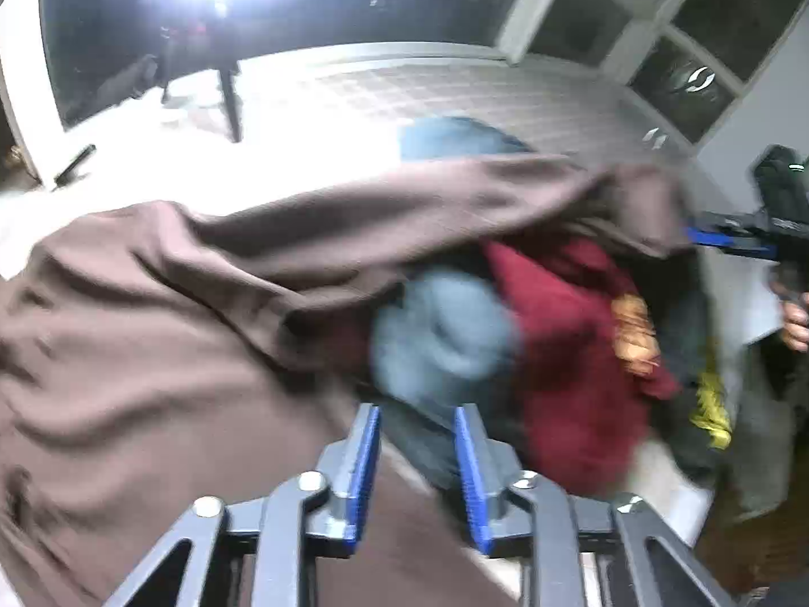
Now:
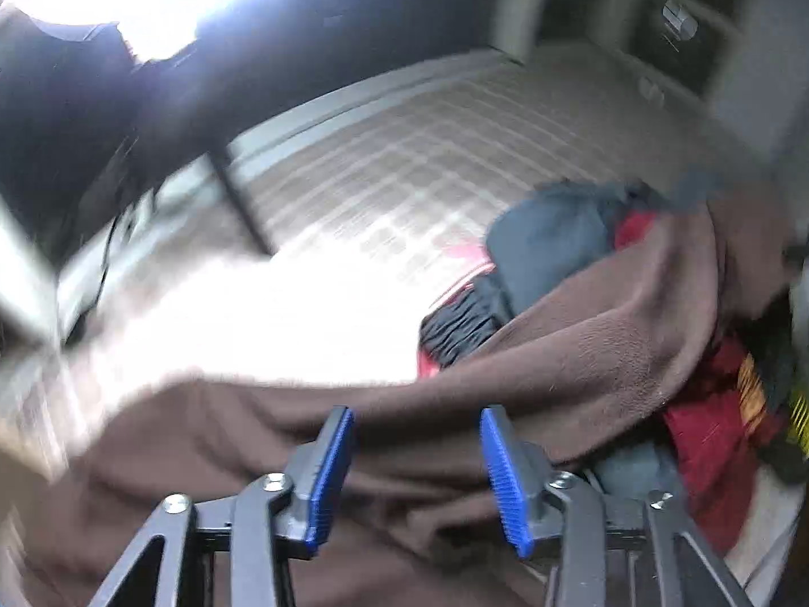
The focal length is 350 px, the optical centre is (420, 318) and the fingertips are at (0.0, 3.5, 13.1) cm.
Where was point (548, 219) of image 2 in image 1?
[448, 131]
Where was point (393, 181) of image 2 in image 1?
[356, 115]
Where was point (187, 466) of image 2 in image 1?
[122, 264]
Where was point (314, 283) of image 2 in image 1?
[264, 164]
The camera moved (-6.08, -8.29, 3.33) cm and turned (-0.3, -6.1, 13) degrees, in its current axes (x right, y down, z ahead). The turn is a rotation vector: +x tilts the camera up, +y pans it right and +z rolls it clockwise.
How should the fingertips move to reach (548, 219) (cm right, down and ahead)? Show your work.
In image 1: (448, 131)
Lens distortion: too large to triangulate
Depth ~ 19.5 cm
Right of the camera ~ 7.7 cm
Down from the camera ~ -6.0 cm
Offset = (right, down, depth) - fingertips = (7.7, -6.0, 19.5) - (0.0, 3.5, 13.1) = (7.7, -9.5, 6.4) cm
Between the fingers? no
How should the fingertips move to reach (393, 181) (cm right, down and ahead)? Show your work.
In image 1: (356, 115)
Lens distortion: too large to triangulate
Depth ~ 32.2 cm
Right of the camera ~ -2.7 cm
Down from the camera ~ -13.4 cm
Offset = (right, down, depth) - fingertips = (-2.7, -13.4, 32.2) - (0.0, 3.5, 13.1) = (-2.7, -16.9, 19.1) cm
Between the fingers? no
